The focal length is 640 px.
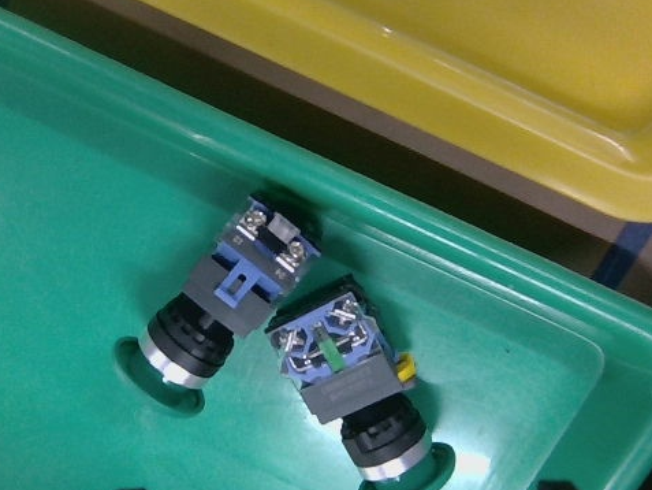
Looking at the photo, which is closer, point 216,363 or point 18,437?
point 216,363

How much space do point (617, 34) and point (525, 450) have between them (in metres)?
0.151

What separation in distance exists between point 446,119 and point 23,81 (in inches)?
5.88

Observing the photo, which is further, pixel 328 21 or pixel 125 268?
pixel 125 268

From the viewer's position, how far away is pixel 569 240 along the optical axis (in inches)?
9.02

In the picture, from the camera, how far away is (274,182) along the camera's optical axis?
0.217m

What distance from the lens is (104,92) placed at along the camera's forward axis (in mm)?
202

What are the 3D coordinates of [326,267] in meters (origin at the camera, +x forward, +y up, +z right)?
(0.234, -0.008, 0.000)

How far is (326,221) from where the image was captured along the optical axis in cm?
23.0

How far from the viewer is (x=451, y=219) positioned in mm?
205

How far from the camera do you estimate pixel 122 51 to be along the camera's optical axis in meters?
0.223

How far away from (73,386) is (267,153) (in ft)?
0.424

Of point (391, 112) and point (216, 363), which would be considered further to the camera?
point (216, 363)

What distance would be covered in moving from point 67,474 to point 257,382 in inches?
3.68

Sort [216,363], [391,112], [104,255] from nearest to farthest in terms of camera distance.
[391,112] < [216,363] < [104,255]

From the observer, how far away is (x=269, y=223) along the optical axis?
202mm

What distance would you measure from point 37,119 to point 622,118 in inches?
7.99

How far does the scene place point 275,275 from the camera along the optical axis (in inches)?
7.90

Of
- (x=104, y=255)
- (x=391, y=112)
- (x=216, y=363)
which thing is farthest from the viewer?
(x=104, y=255)

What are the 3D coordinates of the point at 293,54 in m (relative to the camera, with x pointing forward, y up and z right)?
(0.192, 0.057, -0.010)

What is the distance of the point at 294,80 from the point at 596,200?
10.5 cm

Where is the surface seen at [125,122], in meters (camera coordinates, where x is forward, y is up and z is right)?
(0.227, 0.044, -0.072)

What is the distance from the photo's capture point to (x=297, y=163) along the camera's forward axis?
0.664ft
